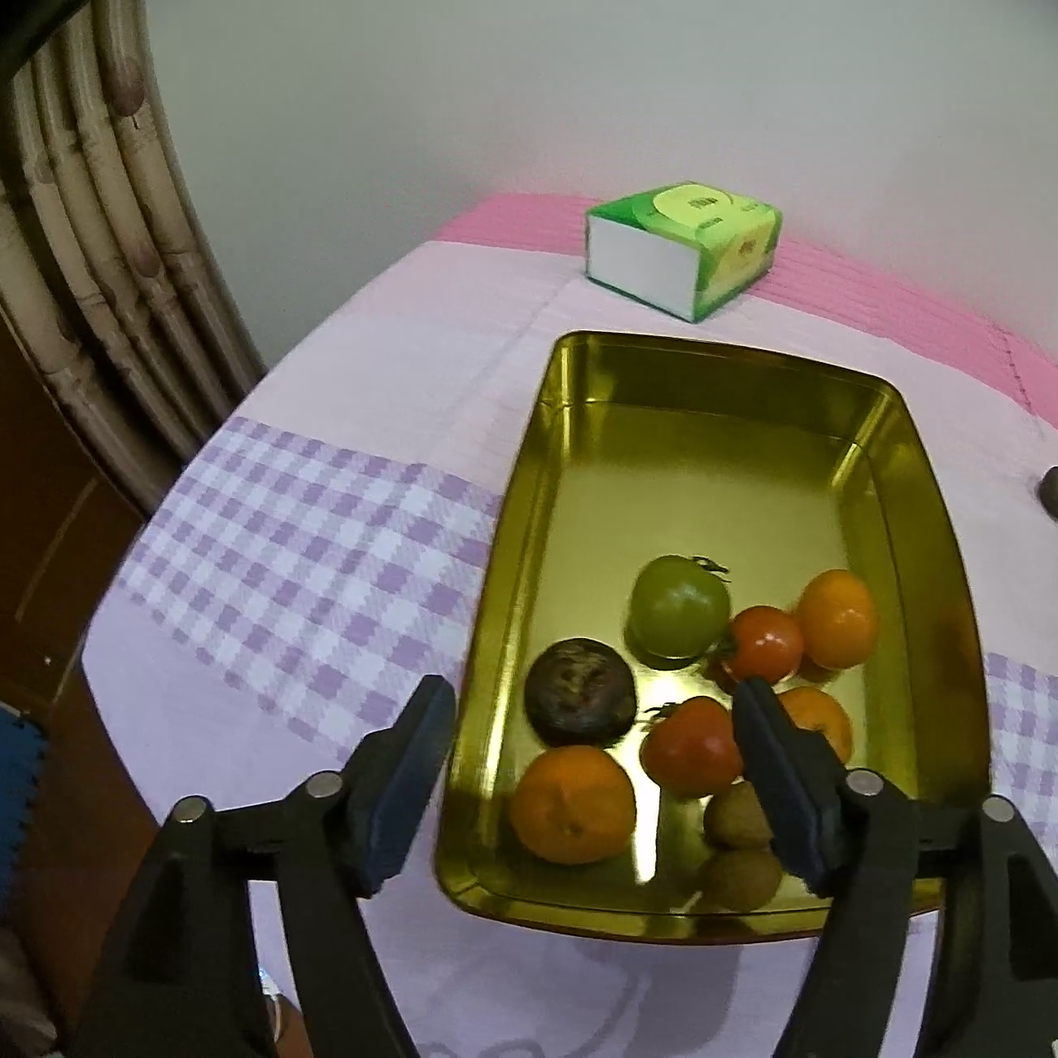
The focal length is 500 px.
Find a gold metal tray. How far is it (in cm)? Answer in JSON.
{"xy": [771, 465], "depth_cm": 24.1}
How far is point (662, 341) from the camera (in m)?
0.221
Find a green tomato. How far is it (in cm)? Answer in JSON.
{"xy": [677, 601], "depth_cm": 17.0}
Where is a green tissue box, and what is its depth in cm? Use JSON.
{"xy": [681, 247], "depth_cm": 26.9}
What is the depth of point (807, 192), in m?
0.355
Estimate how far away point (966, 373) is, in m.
0.307
